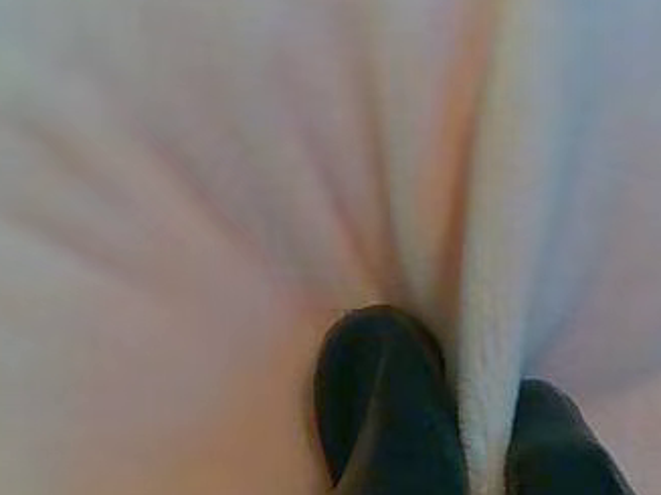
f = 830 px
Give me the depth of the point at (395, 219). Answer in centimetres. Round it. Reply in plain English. The point at (395, 219) sits 10 cm from the camera.
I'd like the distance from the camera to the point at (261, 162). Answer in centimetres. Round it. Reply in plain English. The point at (261, 162) appears at a camera distance of 11 cm.
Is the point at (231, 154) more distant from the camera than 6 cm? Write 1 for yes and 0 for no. 1
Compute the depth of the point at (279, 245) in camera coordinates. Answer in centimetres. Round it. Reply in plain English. The camera sees the point at (279, 245) at a depth of 11 cm.
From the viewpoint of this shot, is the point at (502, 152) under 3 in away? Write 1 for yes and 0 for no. 0
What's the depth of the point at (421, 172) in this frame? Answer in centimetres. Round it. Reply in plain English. The distance from the camera to the point at (421, 172) is 10 cm.
